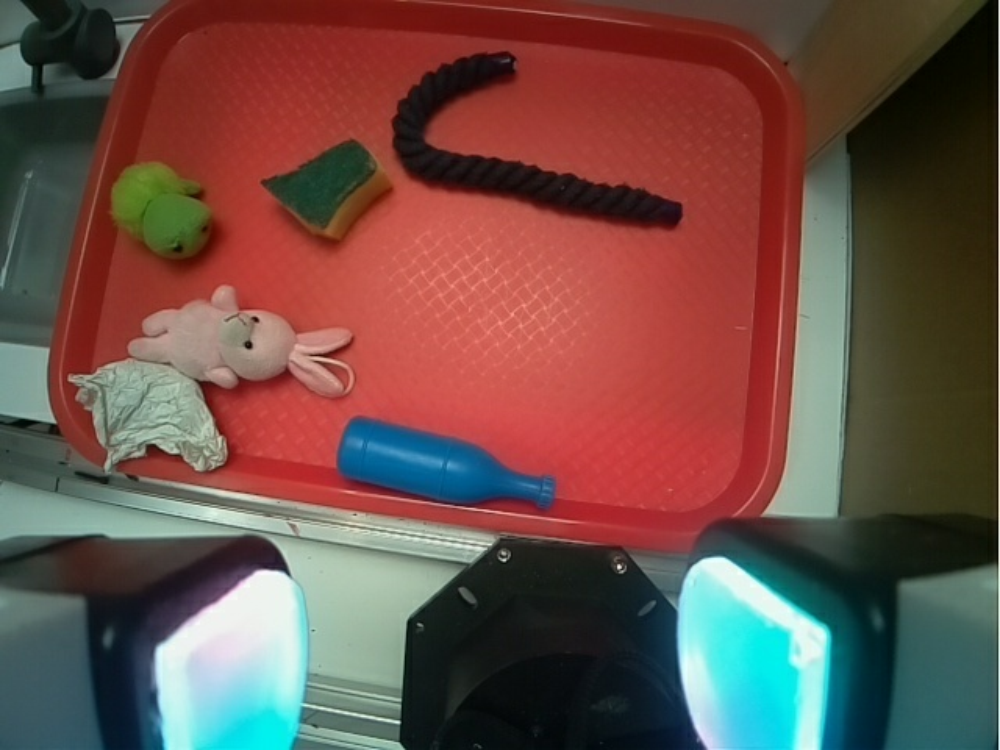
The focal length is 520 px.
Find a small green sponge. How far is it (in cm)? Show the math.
Location: (338, 183)
Endpoints: (296, 215), (364, 147)
Size in pixels = √((364 − 296)² + (215 − 147)²) = 96 px
Actual size ≈ 5.2 cm
Depth = focal length × actual size / size in pixels = 520 × 5.2 / 96 = 28.2 cm
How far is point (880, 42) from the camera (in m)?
0.213
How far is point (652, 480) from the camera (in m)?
0.282
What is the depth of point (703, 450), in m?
0.282
